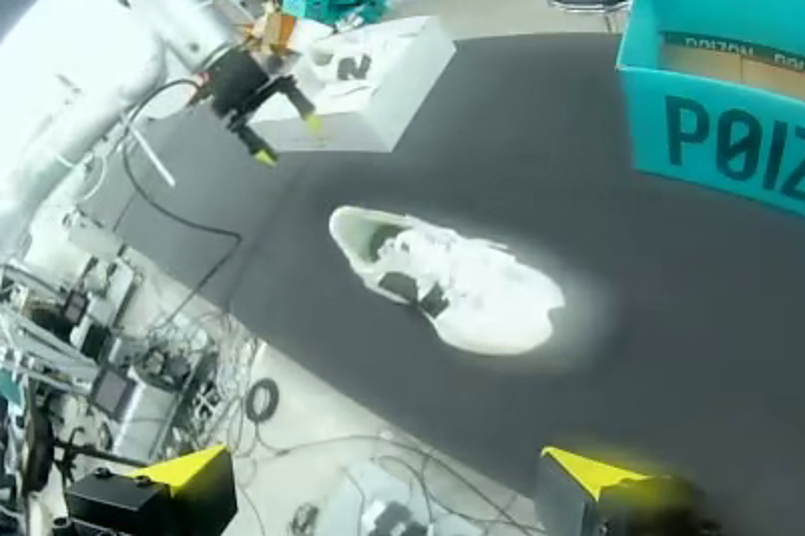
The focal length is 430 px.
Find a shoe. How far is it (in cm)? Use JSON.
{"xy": [488, 306], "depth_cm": 40.2}
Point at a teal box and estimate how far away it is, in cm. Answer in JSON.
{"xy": [689, 111], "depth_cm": 31.2}
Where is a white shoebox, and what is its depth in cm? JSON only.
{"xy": [362, 115], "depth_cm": 63.2}
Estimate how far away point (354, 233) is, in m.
0.502
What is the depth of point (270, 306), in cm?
69.8
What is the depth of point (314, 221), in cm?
72.7
